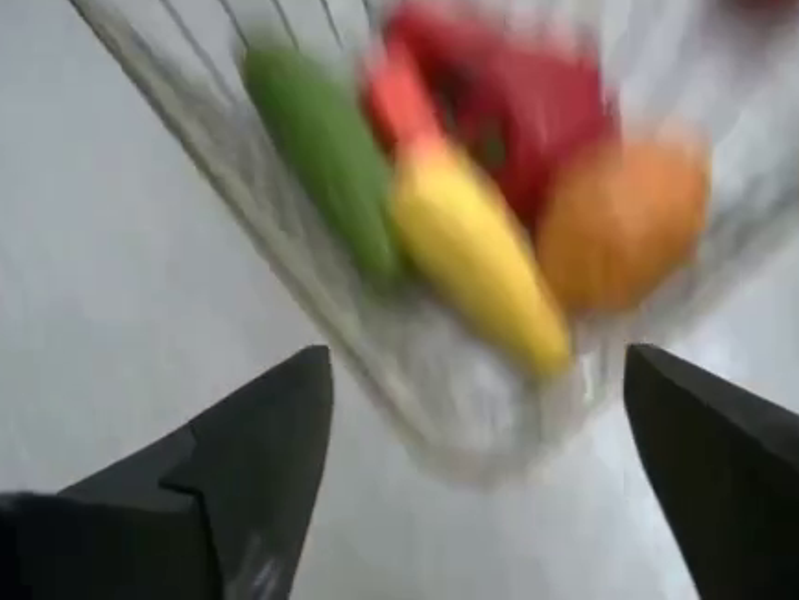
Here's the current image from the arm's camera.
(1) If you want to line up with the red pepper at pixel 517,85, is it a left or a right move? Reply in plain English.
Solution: To center on the red pepper at pixel 517,85, the arm must translate right.
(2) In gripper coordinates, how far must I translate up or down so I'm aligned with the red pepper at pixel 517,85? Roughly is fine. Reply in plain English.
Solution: For the arm to point straight at the red pepper at pixel 517,85, its up/down shift in the gripper's own frame is 4 cm up.
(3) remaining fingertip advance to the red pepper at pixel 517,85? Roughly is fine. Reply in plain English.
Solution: Ignoring sideways offset, the red pepper at pixel 517,85 is ahead of the fingertips along the gripper's axis by 20 cm.
